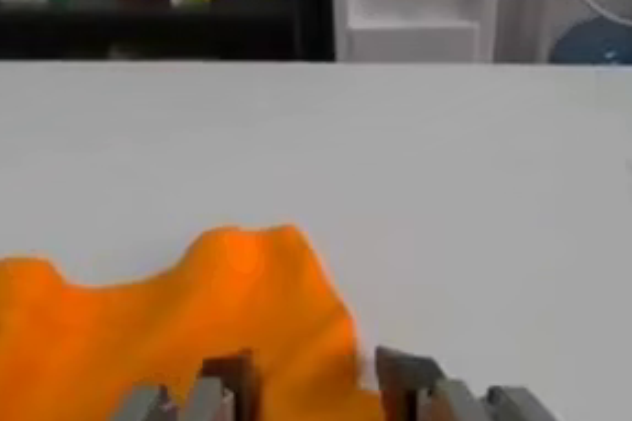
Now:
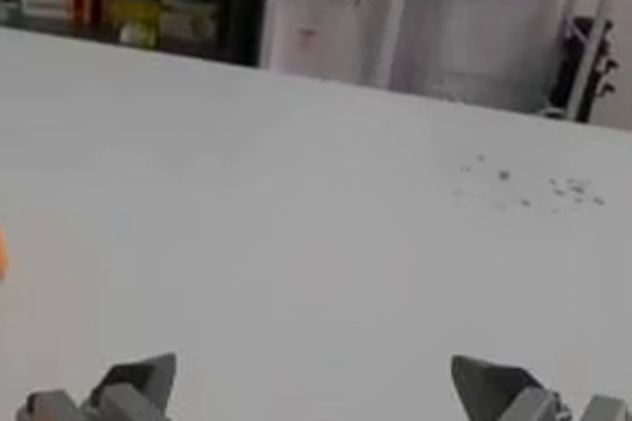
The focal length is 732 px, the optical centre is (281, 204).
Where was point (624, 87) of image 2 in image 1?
out of view
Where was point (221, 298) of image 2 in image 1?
out of view
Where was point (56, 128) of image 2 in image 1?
out of view
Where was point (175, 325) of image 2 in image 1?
out of view
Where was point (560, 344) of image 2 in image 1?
out of view
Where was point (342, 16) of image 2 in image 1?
out of view
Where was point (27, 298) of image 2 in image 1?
out of view
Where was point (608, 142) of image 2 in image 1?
out of view
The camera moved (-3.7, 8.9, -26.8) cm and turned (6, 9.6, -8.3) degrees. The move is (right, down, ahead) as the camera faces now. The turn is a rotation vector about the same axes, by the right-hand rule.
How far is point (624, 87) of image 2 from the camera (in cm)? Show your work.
In image 1: out of view, so can't triangulate
Estimated depth ≈ 191.1 cm
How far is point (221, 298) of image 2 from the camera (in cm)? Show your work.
In image 1: out of view, so can't triangulate
Estimated depth ≈ 37.9 cm
